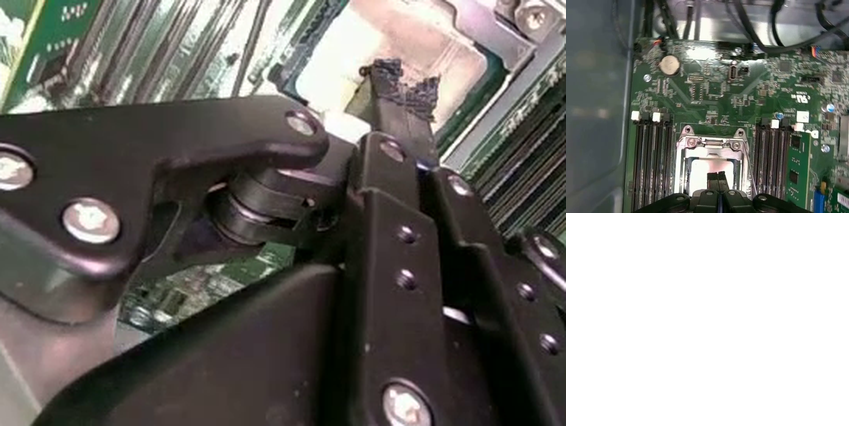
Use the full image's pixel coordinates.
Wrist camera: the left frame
Which of the cpu at (427, 27) and the point at (229, 259) is the camera farther from?
Answer: The cpu at (427, 27)
The point at (117, 297) and the cpu at (427, 27): distance (inches)?
Answer: 4.6 inches
What's the depth to the point at (442, 10) (inches)?
Answer: 6.1 inches
Compared to the point at (553, 307), how much farther from the lens is the point at (334, 33) (inches)?
Answer: 2.7 inches
How far away from the viewer does the point at (195, 370) sit (inches)?
Answer: 2.6 inches
The point at (269, 386) is how far from the point at (195, 370) (inches)?
Answer: 0.3 inches
